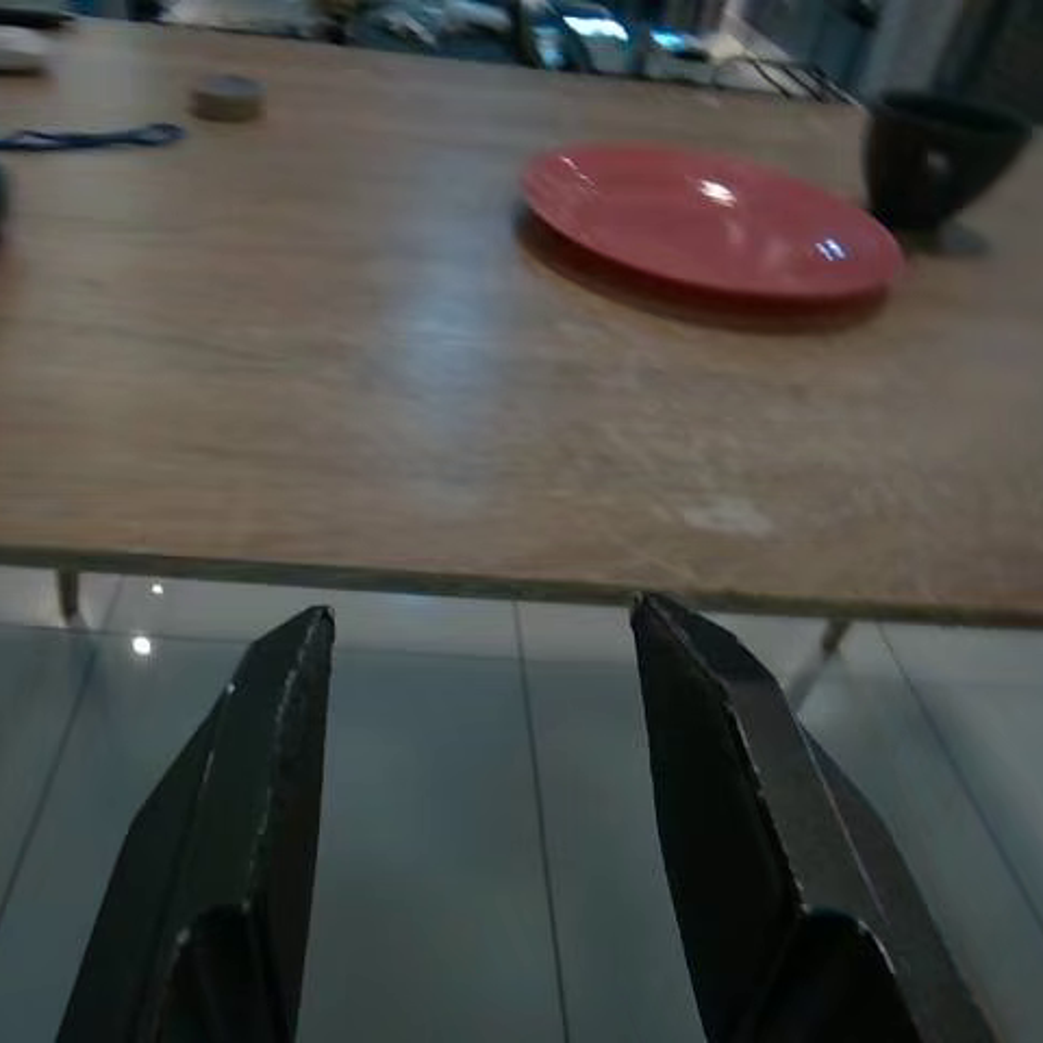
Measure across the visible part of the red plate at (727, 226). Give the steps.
True size ≈ 20.6 cm
Opposite edges: (526, 194), (901, 254)
Size in the image = √((901 - 526)² + (254 - 194)²) = 380 px
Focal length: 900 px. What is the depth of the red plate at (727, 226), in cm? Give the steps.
Depth = focal length × true size / size in the image = 900 × 20.6 / 380 = 48.8 cm
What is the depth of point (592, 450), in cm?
32.5
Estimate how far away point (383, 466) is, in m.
0.305
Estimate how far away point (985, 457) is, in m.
0.357
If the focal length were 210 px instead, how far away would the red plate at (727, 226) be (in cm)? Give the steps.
Depth = focal length × true size / size in the image = 210 × 20.6 / 380 = 11.4 cm
